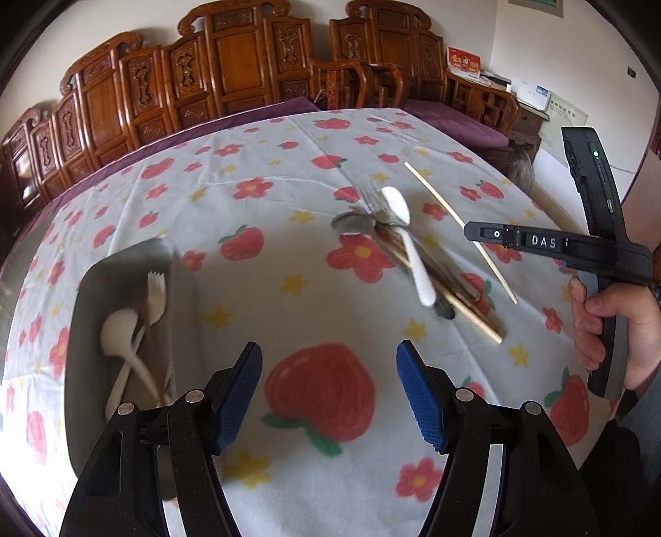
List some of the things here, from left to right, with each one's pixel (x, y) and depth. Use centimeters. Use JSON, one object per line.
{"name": "white plastic spoon", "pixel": [117, 330], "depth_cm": 16.4}
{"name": "white plastic fork", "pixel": [156, 294], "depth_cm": 20.1}
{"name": "purple seat cushion", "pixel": [300, 105], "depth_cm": 89.5}
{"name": "metal spoon", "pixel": [343, 224], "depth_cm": 27.3}
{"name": "metal spoon", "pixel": [352, 223], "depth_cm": 27.3}
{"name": "metal fork", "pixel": [375, 203], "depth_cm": 29.9}
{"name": "white plastic spoon", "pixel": [395, 201], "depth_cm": 27.5}
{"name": "wooden chopstick", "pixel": [395, 238], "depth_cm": 26.0}
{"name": "purple seat cushion", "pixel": [467, 131], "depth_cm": 76.8}
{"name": "wooden chopstick", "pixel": [472, 315], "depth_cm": 20.2}

